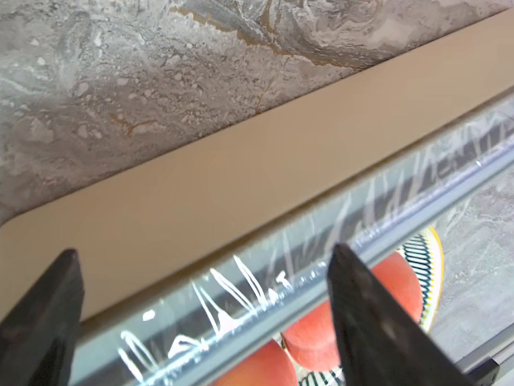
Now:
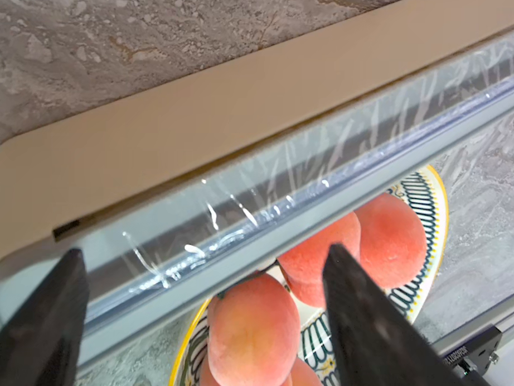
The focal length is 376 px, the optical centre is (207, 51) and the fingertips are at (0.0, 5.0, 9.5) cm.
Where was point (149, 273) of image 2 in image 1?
[150, 373]
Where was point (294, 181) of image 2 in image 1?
[292, 265]
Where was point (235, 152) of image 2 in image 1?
[237, 241]
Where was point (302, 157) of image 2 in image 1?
[300, 241]
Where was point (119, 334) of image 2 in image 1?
out of view
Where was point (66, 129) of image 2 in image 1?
[68, 204]
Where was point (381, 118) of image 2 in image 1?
[377, 194]
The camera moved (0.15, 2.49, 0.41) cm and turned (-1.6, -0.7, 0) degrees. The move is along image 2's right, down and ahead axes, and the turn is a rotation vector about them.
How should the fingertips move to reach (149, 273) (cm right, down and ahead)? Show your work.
Same point in image 1: (150, 373)
Lens distortion: small, but non-square pixels can throw off triangulation
Estimated depth ≈ 11.0 cm
Right of the camera ≈ -1.7 cm
Down from the camera ≈ 6.1 cm
From the fingertips = (right, down, depth) − fingertips = (-1.7, 6.1, 11.0) − (0.0, 5.0, 9.5) = (-1.7, 1.1, 1.5) cm
Between the fingers? maybe
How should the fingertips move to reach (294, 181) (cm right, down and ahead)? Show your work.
Same point in image 1: (292, 265)
Lens distortion: small
Corrected for the turn = (292, 265) rotated by (1.6, 0.7, 0) degrees = (296, 252)
Disparity in y = 252 − 181 = 71 px
Pixels from centre = 252 − 51 = 201 px
Depth = (focal length × move down − pixels from centre × move ahead) / disparity = (376 × 2.49 − 201 × 0.41) / 71 = (936.24 − 82.41) / 71 = 853.83 / 71 = 12.0 cm
Right of the camera ≈ 2.8 cm
Down from the camera ≈ 3.9 cm
From the fingertips = (right, down, depth) − fingertips = (2.8, 3.9, 12.0) − (0.0, 5.0, 9.5) = (2.8, -1.1, 2.5) cm
Between the fingers? no
